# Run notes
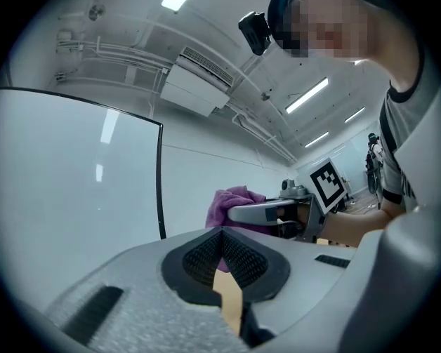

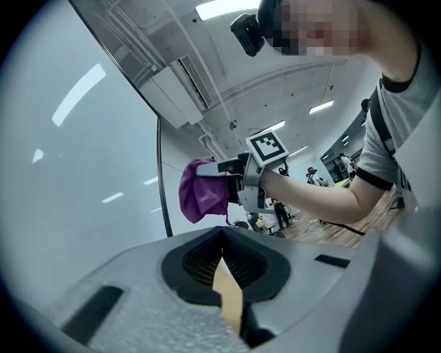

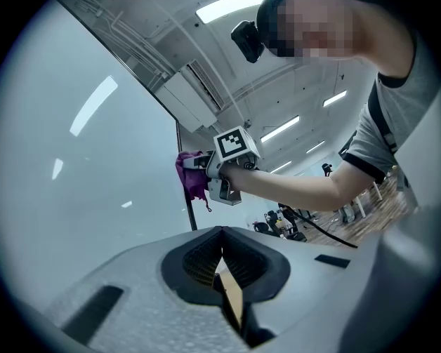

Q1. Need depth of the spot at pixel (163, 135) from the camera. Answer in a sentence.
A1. The depth is 0.29 m.

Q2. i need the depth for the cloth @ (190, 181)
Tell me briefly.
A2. Roughly 0.27 m.

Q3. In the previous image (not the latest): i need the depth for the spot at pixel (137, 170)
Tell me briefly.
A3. Roughly 0.21 m from the viewpoint.

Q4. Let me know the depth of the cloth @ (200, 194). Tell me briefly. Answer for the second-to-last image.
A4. 0.23 m or so.

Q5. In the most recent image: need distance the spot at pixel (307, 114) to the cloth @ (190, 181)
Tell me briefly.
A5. roughly 4.81 m

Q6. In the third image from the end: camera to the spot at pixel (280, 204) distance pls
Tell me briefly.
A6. About 0.14 m.

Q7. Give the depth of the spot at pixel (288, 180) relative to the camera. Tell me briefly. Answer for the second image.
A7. Approximately 0.20 m.

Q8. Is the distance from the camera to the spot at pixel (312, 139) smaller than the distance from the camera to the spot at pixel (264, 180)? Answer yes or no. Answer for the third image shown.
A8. no

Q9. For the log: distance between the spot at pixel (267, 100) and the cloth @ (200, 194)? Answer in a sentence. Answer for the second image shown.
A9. My estimate is 3.33 m.

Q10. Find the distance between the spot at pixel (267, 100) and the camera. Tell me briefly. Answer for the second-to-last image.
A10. Depth: 2.41 m.

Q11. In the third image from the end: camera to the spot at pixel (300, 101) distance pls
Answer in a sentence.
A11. I'd estimate 1.64 m.

